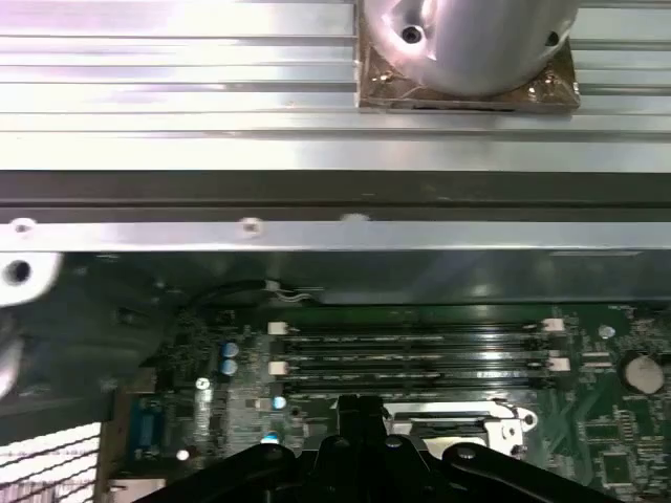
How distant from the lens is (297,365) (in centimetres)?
22.3

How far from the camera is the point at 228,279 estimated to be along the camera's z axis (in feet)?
0.571

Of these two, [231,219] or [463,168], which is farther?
[463,168]

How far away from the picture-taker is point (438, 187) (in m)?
0.093

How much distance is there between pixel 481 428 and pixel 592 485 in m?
0.066

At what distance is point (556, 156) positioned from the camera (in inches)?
11.54

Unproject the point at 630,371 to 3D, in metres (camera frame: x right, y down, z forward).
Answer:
(0.164, 0.064, 0.227)

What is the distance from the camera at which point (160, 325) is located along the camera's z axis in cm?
18.4

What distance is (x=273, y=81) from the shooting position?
0.995 ft

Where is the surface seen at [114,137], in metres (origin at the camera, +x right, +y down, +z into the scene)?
(-0.150, -0.081, 0.284)

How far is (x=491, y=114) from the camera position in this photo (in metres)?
0.301

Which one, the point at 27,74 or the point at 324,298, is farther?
the point at 27,74

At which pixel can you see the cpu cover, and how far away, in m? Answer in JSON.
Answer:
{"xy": [493, 412], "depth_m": 0.222}

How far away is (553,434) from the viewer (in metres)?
0.223

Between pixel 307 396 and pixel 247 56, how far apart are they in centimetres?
24.5

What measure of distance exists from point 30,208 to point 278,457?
8.3 centimetres
